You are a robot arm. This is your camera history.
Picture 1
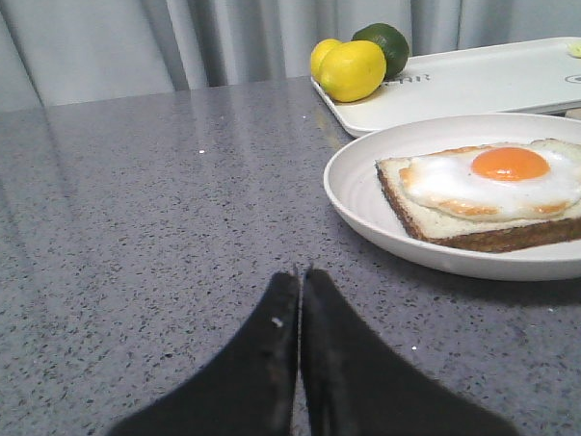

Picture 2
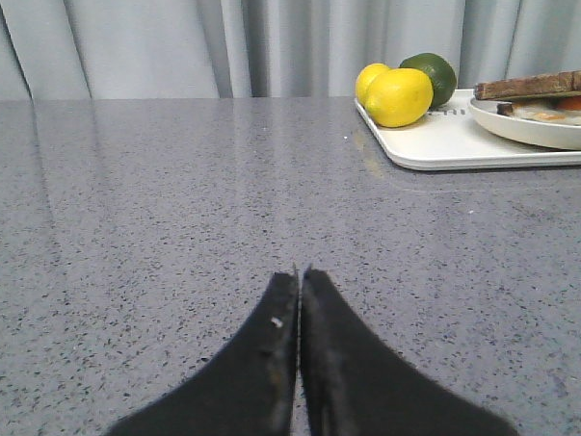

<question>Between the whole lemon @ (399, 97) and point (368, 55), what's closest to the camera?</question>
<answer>The whole lemon @ (399, 97) is the nearer one.</answer>
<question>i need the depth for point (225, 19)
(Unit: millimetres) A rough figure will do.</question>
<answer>That's 654 mm.</answer>
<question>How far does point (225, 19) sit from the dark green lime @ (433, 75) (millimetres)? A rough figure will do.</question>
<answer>300 mm</answer>
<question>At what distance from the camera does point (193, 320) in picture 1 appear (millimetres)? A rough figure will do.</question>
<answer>Somewhere near 232 mm.</answer>
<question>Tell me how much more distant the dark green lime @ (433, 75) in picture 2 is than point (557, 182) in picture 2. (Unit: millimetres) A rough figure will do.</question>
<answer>178 mm farther.</answer>
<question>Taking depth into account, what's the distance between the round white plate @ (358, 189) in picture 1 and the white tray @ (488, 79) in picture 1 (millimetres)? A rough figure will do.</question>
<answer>The distance is about 320 mm.</answer>
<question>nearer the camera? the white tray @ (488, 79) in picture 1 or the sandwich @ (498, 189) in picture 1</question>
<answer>Closer: the sandwich</answer>
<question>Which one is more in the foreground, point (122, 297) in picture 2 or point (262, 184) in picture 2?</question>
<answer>Point (122, 297) in picture 2 is nearer.</answer>
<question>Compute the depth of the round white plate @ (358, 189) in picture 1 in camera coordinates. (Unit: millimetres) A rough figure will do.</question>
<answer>Depth: 315 mm.</answer>
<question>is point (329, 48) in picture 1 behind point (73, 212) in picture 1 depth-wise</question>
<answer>Yes.</answer>
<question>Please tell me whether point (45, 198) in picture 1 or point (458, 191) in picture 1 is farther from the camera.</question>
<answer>Point (45, 198) in picture 1 is more distant.</answer>
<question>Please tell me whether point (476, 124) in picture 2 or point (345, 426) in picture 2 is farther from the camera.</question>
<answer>point (476, 124) in picture 2</answer>
